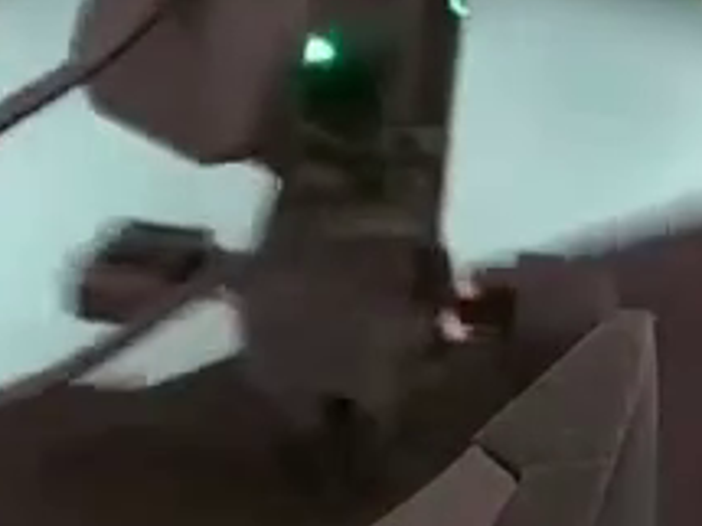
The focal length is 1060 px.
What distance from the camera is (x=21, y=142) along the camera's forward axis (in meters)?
0.544

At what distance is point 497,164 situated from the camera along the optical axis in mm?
540

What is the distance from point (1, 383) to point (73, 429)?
3.9 cm

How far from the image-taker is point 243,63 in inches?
10.74

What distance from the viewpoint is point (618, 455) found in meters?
0.074

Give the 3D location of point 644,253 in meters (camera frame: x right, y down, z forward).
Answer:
(0.142, -0.004, 0.500)

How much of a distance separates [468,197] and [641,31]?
0.177 metres

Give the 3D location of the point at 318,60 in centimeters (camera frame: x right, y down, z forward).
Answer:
(-0.7, -5.1, 27.4)

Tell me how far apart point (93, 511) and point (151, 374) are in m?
0.061

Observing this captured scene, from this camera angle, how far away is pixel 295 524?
0.403 m

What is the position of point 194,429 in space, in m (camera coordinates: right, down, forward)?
(-0.056, 0.063, 0.438)

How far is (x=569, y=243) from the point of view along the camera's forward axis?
0.508 meters

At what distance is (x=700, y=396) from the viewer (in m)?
0.449

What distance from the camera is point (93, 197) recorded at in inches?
20.59

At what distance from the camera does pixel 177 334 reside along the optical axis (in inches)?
18.53

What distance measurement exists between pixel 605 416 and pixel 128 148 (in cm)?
48.3
